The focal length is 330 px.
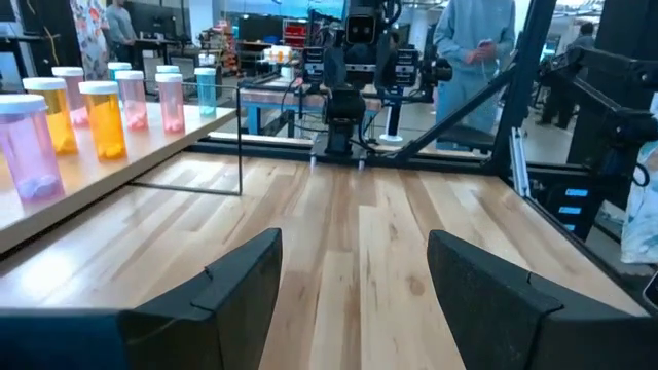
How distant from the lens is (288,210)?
53.6 centimetres

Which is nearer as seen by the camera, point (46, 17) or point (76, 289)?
point (76, 289)

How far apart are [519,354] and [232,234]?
1.413ft

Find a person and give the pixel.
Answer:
(473, 51)

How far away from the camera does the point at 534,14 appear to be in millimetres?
612

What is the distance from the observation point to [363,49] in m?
0.531

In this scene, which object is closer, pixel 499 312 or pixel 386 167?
pixel 499 312

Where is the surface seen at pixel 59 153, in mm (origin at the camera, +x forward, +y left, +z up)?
(284, 235, 30)

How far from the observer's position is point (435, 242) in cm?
10.1

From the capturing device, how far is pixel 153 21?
4694 millimetres

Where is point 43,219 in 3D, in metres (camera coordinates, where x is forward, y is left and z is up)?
(0.201, 0.175, -0.019)

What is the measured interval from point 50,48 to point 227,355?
5.060 metres

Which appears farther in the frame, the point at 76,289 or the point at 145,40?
the point at 145,40

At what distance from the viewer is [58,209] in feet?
0.687

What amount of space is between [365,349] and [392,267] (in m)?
0.131

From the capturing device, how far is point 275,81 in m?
2.026

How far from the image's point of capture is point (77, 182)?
237mm

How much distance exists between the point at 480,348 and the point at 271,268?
5.5 cm
